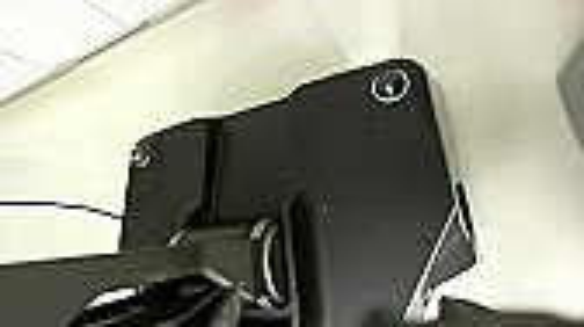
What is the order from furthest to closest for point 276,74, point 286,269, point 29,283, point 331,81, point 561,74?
point 276,74, point 561,74, point 331,81, point 286,269, point 29,283

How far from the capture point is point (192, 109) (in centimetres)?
101.6

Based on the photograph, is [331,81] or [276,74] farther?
[276,74]

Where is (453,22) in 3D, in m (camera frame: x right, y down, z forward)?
(0.368, -0.319, 0.707)

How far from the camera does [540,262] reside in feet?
1.874

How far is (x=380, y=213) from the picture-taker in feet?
1.435

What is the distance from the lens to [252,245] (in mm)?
407

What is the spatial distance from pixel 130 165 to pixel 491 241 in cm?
77.4

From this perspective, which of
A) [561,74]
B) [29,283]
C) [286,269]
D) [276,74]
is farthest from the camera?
[276,74]

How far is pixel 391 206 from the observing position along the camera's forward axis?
435mm

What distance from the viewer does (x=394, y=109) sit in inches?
18.26

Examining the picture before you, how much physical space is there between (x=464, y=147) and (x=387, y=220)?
0.337 metres

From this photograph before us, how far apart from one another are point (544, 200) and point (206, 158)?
2.120 ft

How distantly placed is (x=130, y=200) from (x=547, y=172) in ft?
2.761

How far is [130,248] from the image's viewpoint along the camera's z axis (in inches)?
25.42

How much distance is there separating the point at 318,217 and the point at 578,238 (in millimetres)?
483

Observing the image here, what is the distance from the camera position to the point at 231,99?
37.55 inches

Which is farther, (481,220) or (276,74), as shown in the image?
(276,74)

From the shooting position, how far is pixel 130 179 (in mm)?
695

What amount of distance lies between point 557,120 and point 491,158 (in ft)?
0.433

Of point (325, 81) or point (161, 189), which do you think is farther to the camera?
point (161, 189)

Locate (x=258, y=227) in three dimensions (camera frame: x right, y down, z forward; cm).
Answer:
(-4.5, 9.0, 43.4)

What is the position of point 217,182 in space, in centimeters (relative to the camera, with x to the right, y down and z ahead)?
(-14.6, 3.9, 61.9)
